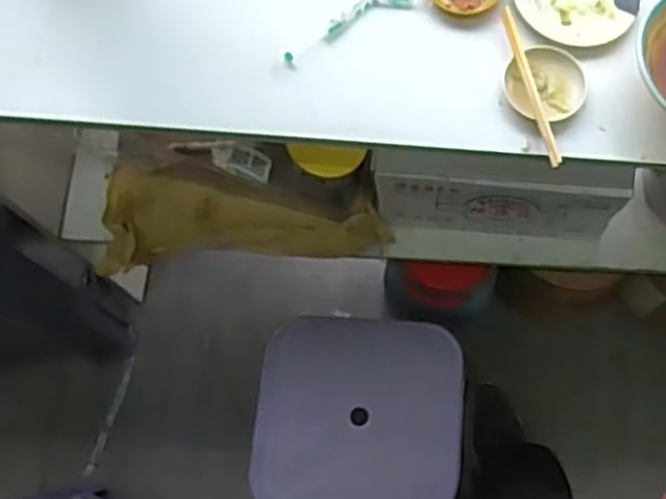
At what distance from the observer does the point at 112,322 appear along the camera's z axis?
1.501m

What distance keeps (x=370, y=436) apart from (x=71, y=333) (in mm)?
717

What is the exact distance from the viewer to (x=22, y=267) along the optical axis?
1.354 m

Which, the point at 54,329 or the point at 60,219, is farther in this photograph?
the point at 54,329

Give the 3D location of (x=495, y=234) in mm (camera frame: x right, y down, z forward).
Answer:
(254, -24, 1164)

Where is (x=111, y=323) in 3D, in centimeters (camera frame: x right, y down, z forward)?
(-40.0, 14.0, 150.0)

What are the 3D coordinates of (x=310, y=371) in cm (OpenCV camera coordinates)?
(-2.8, 16.6, 103.6)

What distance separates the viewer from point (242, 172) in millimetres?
1050

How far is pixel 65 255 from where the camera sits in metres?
1.367

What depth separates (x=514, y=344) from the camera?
57.85 inches

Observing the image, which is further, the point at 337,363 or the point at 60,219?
the point at 60,219

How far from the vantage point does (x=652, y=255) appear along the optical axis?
1131mm

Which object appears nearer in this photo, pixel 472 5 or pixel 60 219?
pixel 472 5

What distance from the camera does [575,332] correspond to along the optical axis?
143.6cm

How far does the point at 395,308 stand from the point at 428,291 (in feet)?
0.300

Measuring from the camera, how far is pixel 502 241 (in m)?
1.170

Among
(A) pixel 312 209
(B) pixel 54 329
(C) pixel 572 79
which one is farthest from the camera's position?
(B) pixel 54 329

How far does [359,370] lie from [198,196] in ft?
1.158

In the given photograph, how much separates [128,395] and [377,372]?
65.9 cm

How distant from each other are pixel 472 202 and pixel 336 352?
28.3 centimetres

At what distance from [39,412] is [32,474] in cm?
13.1

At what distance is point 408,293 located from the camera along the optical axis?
130.7 cm

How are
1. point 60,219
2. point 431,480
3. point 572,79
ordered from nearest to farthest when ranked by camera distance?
point 572,79, point 431,480, point 60,219
